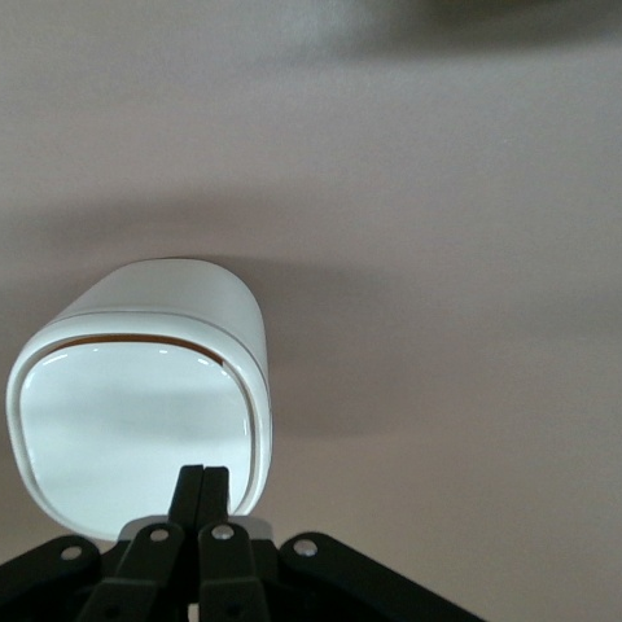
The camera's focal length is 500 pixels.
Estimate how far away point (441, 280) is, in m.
0.349
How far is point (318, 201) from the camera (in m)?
0.333
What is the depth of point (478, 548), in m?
0.434
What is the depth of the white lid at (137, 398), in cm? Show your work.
Real size ≈ 13.2 cm
Endpoints: (6, 424), (267, 374)
Apparent size = √((267 - 6)² + (424 - 374)²) = 266 px
Depth = focal length × real size / apparent size = 500 × 13.2 / 266 = 24.8 cm
